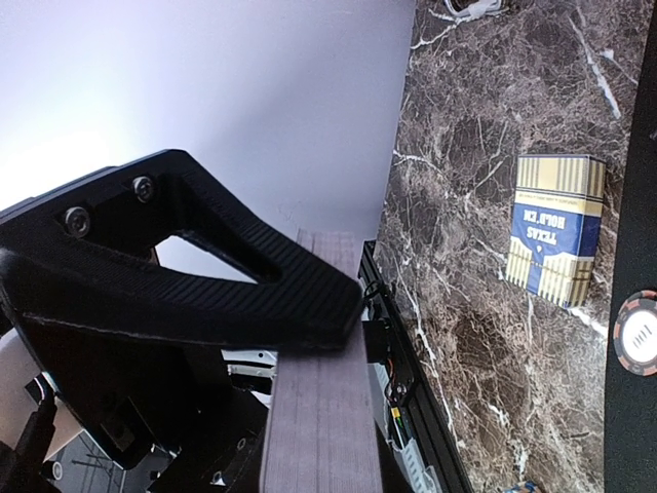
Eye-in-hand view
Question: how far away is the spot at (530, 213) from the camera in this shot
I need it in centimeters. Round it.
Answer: 20 centimeters, roughly.

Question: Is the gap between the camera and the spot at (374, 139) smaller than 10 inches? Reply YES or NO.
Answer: NO

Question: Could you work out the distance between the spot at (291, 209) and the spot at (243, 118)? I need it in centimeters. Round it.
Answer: Estimated: 17 centimeters.

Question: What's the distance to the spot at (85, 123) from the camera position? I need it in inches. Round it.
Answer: The camera is 19 inches from the spot at (85, 123).

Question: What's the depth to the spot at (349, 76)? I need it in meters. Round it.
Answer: It's roughly 0.49 meters from the lens.

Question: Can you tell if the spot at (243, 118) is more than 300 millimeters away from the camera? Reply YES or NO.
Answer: YES

